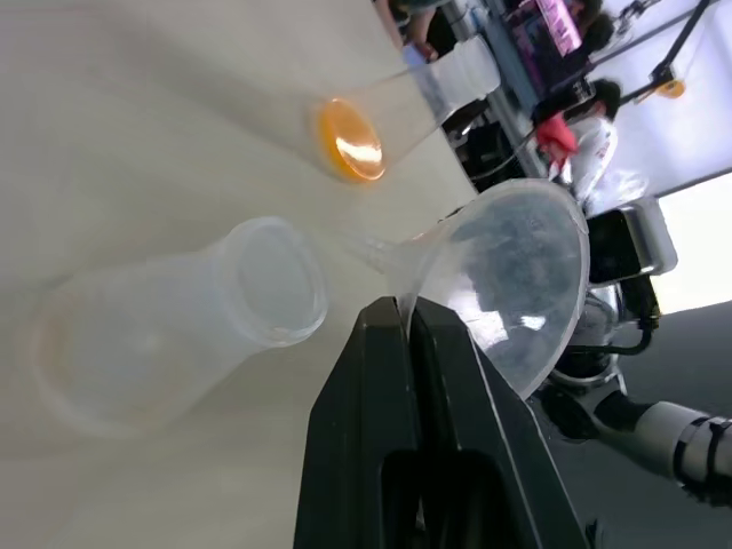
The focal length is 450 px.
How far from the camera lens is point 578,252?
0.14m

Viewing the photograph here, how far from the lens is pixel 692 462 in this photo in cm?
37.7

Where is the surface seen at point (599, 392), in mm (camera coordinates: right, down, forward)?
(238, 118, 454)

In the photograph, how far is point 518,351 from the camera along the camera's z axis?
0.473ft

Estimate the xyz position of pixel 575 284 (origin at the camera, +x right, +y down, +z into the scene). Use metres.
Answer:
(0.068, 0.002, 0.144)

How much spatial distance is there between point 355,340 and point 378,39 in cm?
53.1

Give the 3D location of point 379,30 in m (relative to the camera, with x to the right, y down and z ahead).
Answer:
(0.017, -0.292, 0.529)

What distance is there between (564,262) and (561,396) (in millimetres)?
385

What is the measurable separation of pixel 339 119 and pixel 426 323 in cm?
37.6

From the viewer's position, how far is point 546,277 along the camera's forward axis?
140 mm

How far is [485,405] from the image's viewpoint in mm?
63

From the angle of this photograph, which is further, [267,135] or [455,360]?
[267,135]

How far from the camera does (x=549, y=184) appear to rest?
0.13 metres

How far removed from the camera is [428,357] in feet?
0.23

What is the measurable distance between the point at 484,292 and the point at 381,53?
1.510ft

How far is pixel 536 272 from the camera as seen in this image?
13.9cm

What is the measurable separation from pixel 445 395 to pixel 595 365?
438 mm

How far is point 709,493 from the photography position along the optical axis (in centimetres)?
36.6

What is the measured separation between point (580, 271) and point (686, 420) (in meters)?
0.36
